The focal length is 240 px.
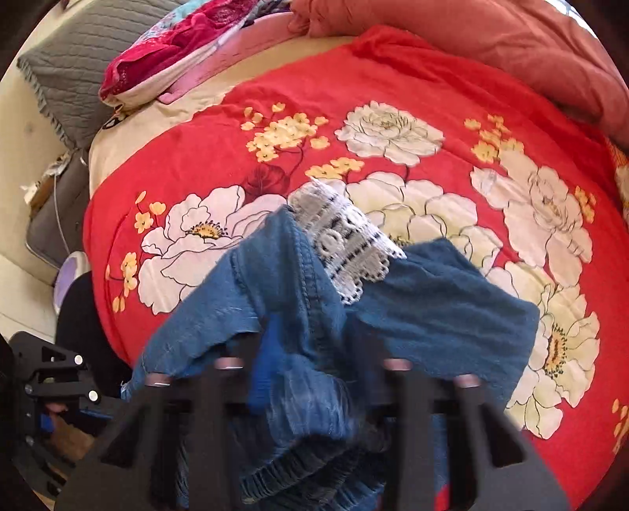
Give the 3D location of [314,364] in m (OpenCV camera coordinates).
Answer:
(0.001, 0.055, 0.117)

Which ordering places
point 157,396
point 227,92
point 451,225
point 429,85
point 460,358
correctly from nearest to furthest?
point 157,396, point 460,358, point 451,225, point 429,85, point 227,92

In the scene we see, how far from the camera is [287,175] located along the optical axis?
0.214 meters

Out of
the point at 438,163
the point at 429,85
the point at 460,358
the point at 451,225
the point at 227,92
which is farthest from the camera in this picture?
the point at 227,92

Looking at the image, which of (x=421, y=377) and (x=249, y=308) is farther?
(x=249, y=308)

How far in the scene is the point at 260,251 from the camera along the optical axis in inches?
5.09

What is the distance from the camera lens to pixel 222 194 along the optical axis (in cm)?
21.3

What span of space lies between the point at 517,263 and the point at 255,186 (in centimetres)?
23.6

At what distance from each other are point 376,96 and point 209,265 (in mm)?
288

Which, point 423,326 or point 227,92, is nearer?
point 423,326

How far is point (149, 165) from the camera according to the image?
26.0 centimetres

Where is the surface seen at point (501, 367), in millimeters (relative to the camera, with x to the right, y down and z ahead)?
(106, 61, 94)

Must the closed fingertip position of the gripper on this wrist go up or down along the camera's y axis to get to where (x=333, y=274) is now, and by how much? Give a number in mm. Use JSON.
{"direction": "up", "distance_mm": 28}

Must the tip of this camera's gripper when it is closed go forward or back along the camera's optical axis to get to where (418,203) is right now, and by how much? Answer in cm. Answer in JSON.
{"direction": "forward", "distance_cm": 4.8}

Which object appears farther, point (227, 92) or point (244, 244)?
point (227, 92)

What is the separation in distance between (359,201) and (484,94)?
1.025 ft

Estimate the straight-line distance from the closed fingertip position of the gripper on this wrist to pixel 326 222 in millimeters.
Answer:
59

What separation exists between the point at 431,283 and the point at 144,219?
26.7cm

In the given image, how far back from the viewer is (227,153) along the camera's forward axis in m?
0.243

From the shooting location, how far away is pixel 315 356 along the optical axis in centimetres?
11.8

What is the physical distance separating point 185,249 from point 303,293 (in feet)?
0.411

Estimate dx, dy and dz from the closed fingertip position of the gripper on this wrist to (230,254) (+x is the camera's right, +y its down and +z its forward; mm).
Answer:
(-48, -39, 3)

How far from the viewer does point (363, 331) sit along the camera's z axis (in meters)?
0.105

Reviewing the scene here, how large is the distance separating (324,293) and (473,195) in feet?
0.534

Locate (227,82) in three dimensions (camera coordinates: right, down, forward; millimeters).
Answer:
(-190, -393, 409)

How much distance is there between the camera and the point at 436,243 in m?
0.138

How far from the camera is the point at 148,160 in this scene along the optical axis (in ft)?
0.875
